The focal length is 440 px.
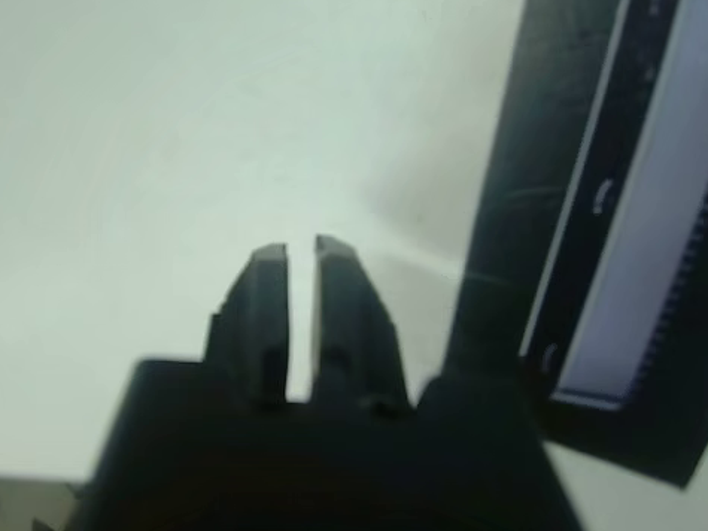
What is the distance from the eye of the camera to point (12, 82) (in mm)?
207

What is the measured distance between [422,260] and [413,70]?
5.4 cm

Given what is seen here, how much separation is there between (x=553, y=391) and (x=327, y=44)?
0.116 meters

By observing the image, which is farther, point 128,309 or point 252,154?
point 128,309

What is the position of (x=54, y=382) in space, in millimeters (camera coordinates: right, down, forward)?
(-189, 74, 255)

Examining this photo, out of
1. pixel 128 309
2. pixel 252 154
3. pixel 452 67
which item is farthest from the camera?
pixel 128 309

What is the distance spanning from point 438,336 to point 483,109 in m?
0.067

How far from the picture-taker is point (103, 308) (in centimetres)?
21.5

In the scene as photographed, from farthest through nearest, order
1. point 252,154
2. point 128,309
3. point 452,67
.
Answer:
point 128,309, point 252,154, point 452,67

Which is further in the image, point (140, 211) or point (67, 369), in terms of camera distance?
point (67, 369)

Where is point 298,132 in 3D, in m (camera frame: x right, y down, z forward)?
(-0.019, -0.045, 0.148)

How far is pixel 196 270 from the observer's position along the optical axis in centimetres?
18.1

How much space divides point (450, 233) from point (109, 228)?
15.9 centimetres

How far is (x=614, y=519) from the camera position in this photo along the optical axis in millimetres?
132

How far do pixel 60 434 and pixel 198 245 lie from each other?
0.655 feet

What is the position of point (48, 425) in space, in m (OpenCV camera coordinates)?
(-0.208, 0.109, 0.272)

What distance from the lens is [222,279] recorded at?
6.92 inches

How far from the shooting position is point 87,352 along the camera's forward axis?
232mm

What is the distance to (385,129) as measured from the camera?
0.447ft

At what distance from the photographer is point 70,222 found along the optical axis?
8.33 inches

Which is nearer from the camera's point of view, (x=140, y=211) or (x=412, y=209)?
(x=412, y=209)

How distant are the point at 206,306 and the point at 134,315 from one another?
0.165 ft

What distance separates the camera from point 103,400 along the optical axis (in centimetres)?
23.5
